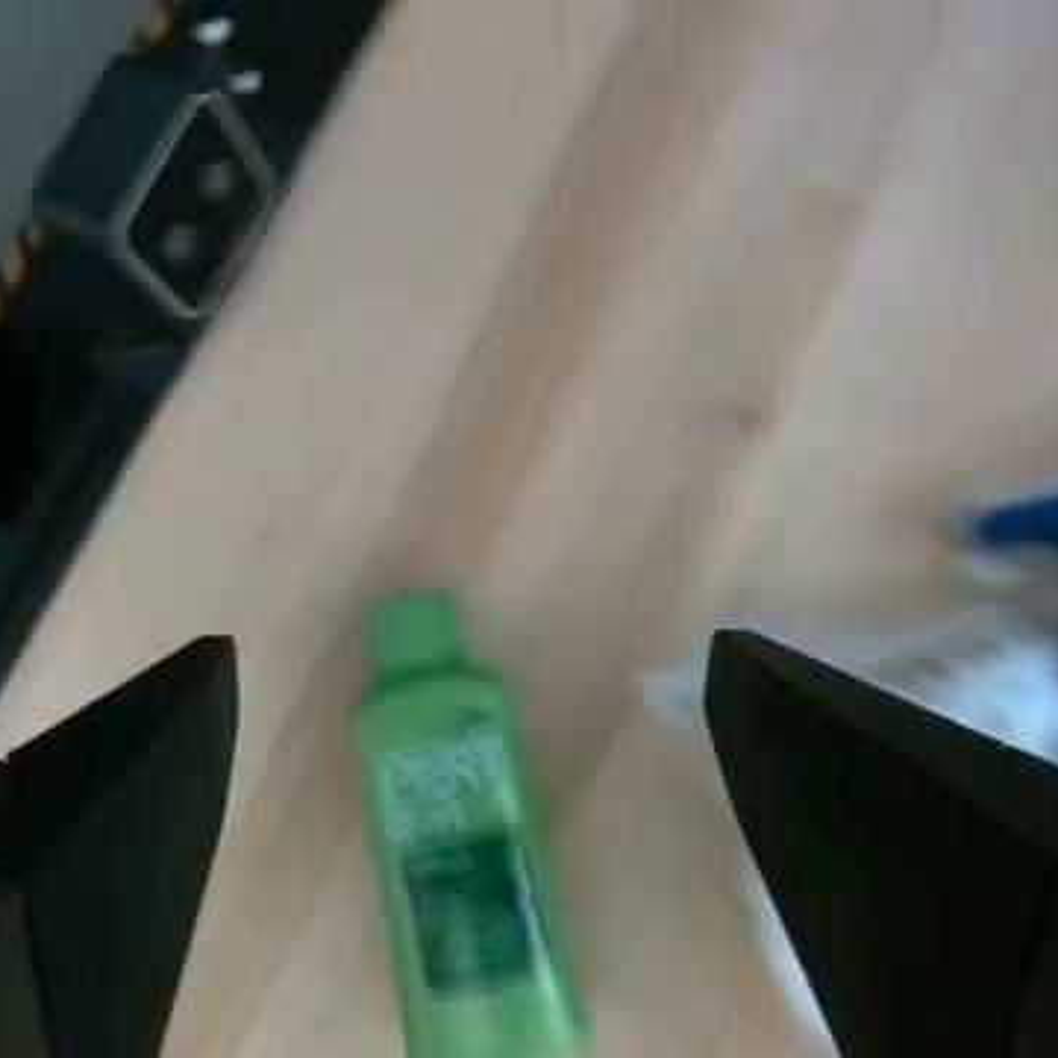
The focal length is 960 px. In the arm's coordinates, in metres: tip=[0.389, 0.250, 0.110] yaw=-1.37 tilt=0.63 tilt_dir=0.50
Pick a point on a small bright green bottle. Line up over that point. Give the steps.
Small bright green bottle: pixel (454, 868)
Where the gripper would land: (553, 723)
Error right in the picture ≈ -0.019 m
Error up in the picture ≈ -0.030 m
Picture right, in the arm's axes = (cos(yaw), sin(yaw)) = (cos(-1.37), sin(-1.37)) = (0.199, -0.980)
Picture up, in the arm's axes = (-sin(yaw), cos(yaw)) = (0.980, 0.199)
Move = error right · picture right + error up · picture up = -0.019 · (0.199, -0.980) + (-0.030) · (0.980, 0.199) = (-0.033, 0.013) m
Goal = tip + move = (0.389, 0.250) + (-0.033, 0.013) = (0.356, 0.263) m
Distance to move = √((-0.033)² + 0.013²) = 0.035 m
Lined up before the move (within 0.02 m)? 0.035 ≥ 0.02, so no
